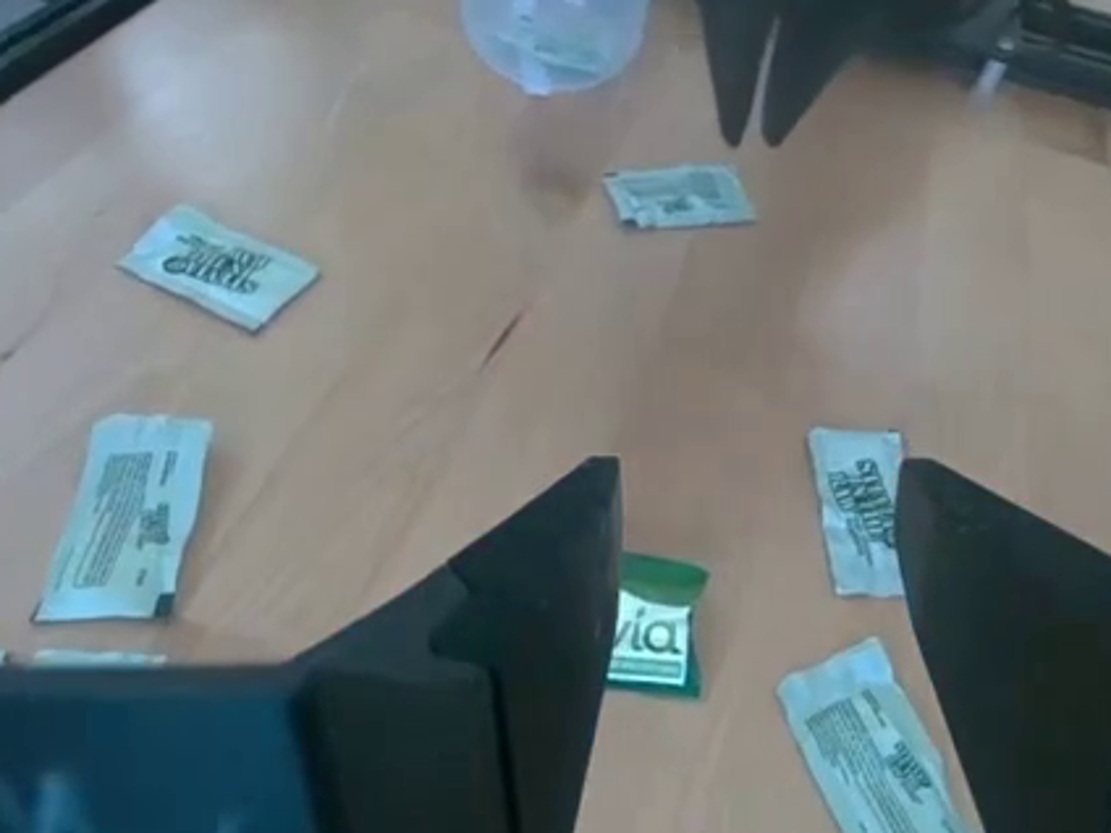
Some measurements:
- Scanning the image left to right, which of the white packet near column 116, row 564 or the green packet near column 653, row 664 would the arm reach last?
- The green packet.
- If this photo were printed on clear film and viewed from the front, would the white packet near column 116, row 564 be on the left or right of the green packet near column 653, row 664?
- Left.
